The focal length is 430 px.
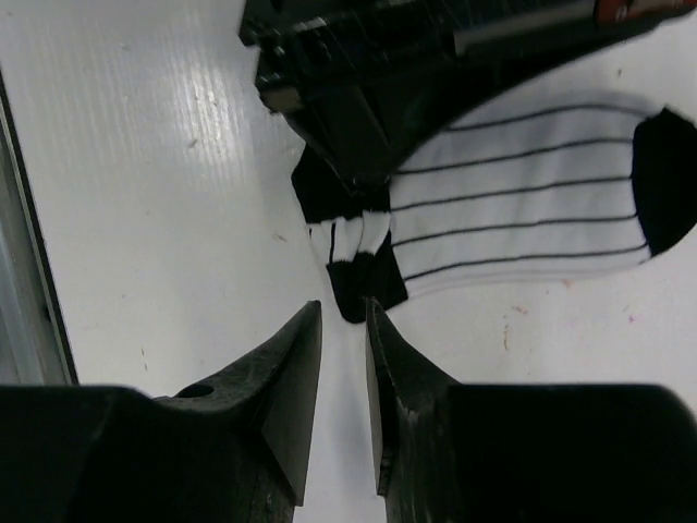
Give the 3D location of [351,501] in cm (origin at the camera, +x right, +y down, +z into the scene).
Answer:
(-0.3, 13.0, 22.7)

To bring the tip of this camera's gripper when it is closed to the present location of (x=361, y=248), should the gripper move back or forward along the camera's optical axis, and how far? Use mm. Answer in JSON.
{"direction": "forward", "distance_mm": 53}

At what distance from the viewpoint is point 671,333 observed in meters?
0.225

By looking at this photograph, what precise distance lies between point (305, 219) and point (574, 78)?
5.69 inches

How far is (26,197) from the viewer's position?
19.5 centimetres

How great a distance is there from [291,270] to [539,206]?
0.126 m

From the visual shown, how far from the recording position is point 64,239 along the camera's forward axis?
199mm

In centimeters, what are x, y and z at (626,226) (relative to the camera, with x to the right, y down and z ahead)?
(13.6, -1.7, 21.4)

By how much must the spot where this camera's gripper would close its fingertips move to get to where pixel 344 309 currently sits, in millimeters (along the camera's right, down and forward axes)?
(-1, 6, 58)

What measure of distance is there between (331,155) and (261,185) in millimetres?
55

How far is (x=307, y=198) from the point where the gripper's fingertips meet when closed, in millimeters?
71

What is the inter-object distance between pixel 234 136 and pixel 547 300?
173 mm

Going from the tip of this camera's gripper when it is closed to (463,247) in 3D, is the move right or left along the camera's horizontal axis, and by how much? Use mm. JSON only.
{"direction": "right", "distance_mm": 57}

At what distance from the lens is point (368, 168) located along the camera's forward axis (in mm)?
171

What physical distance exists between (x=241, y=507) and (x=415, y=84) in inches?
4.71

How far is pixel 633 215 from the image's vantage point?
0.701ft

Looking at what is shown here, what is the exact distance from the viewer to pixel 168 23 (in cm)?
18.8

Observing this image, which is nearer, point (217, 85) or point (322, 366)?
point (217, 85)

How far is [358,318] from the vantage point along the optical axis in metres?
0.209

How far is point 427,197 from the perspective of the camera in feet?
0.676

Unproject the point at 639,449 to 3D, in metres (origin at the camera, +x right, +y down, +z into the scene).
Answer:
(0.021, 0.014, 0.031)

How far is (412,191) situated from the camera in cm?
20.5

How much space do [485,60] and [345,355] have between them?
0.503ft

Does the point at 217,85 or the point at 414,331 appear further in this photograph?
the point at 414,331
